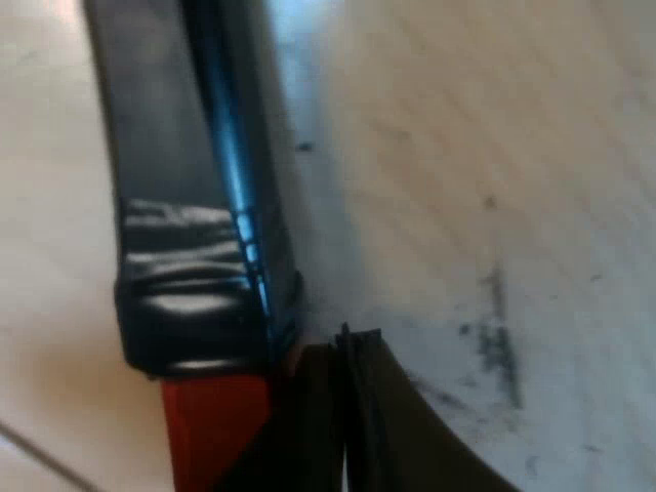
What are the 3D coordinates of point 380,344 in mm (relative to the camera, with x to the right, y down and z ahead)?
(8, 15, 108)

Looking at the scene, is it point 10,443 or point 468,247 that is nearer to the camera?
point 468,247

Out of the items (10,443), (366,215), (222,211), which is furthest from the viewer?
(10,443)

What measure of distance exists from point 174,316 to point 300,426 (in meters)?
0.029

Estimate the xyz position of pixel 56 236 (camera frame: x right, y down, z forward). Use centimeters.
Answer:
(-5.4, -0.4, 12.2)

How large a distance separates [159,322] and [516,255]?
0.065m

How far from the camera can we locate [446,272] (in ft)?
0.392

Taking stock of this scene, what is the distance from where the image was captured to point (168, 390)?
10.2cm

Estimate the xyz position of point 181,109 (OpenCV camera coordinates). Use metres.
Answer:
(-0.022, -0.021, 0.090)

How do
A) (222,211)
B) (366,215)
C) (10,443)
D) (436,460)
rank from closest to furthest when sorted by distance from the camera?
(436,460) → (222,211) → (366,215) → (10,443)

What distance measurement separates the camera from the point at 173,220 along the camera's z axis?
0.095m

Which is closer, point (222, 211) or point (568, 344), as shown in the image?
point (222, 211)

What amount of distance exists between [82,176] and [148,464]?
0.066m

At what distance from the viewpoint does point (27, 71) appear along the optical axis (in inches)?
4.35

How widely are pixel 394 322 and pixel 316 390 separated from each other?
0.035 metres

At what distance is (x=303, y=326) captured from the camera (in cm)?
12.6

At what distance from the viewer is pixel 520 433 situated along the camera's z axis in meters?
0.132

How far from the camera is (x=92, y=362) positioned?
13.2cm

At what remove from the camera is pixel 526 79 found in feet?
0.347

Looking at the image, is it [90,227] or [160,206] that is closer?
[160,206]

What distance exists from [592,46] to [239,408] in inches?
3.24

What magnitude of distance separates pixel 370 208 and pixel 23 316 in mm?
75

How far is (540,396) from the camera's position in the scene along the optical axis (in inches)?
5.05
